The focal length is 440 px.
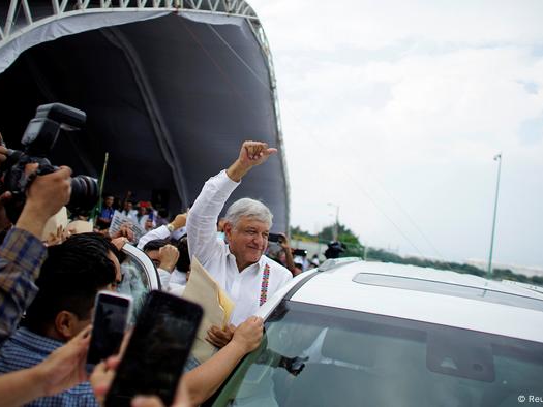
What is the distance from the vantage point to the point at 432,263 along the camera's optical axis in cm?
1237

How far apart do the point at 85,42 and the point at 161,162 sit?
252 inches

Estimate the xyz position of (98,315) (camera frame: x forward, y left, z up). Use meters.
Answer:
(0.91, 0.36, -0.23)

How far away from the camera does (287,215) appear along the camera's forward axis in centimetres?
2081

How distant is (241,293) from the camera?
2.54 m

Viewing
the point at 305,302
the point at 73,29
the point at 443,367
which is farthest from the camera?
the point at 73,29

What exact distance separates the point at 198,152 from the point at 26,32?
1251 cm

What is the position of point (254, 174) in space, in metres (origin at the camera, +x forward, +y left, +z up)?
(18.87, 0.72, 1.27)

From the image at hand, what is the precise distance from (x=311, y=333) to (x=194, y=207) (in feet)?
3.48

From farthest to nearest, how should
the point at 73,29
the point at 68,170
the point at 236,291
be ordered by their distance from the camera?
the point at 73,29
the point at 236,291
the point at 68,170

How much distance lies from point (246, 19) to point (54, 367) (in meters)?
13.0

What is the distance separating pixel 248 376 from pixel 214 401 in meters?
0.17

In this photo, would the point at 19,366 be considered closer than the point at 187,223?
Yes

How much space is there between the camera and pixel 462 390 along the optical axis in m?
1.58

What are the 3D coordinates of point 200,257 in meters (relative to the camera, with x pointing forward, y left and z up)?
(2.57, 0.42, -0.32)

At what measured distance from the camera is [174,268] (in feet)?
11.6

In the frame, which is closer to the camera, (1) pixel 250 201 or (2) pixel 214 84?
(1) pixel 250 201

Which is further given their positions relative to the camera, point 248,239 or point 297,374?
point 248,239

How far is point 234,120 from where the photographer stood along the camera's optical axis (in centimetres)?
1636

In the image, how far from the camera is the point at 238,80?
1460 centimetres

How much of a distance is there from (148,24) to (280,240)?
10300 mm

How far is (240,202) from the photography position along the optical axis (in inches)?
106

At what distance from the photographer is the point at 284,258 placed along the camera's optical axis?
684cm
